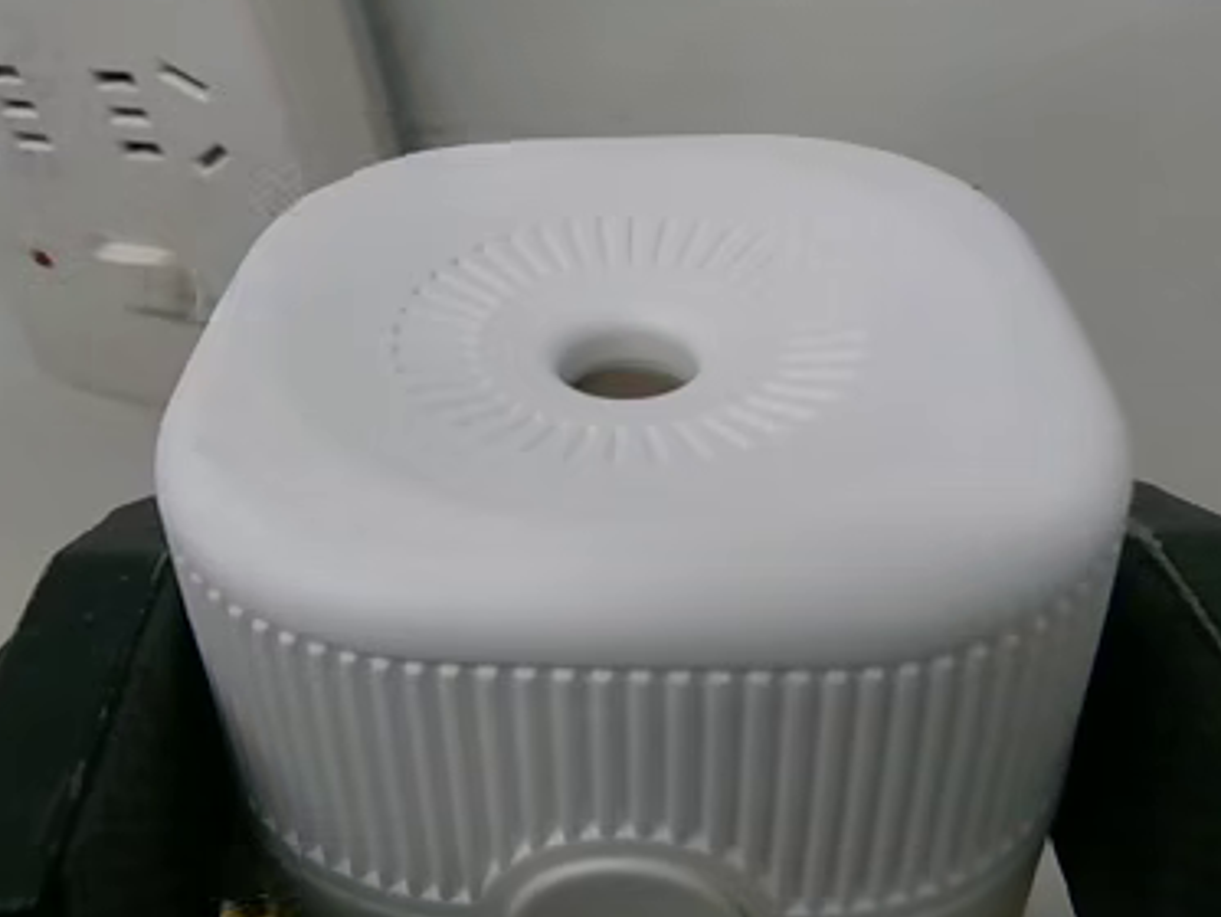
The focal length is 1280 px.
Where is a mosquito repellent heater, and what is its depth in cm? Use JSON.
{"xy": [636, 571], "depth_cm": 6.1}
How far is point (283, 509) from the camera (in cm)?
6.6
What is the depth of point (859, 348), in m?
0.077
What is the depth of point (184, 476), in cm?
7.0
